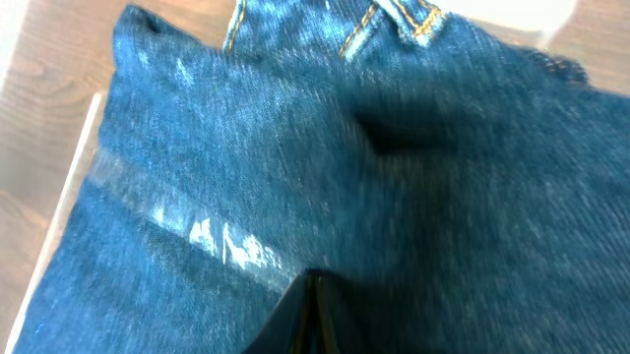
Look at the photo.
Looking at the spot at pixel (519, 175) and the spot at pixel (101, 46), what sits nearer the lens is the spot at pixel (519, 175).
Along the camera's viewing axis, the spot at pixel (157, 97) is sixteen centimetres out.
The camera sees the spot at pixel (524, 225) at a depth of fourteen centimetres.
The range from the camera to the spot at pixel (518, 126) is fifteen centimetres.
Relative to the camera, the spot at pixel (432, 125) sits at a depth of sixteen centimetres.
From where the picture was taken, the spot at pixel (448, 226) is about fourteen centimetres away.
